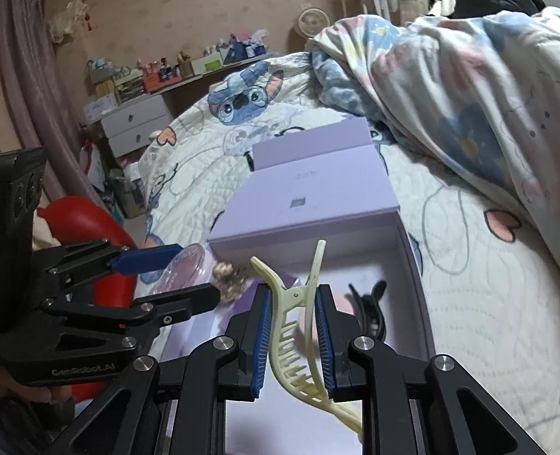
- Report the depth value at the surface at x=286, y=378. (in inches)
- 4.4 inches.
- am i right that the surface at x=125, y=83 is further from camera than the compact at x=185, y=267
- Yep.
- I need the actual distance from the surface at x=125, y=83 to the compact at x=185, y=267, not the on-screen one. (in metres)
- 1.817 metres.
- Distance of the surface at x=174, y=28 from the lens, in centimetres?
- 132.7 centimetres.
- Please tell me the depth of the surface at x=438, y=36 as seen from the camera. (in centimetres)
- 32.4 centimetres.
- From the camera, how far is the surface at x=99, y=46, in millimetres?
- 1202 millimetres.
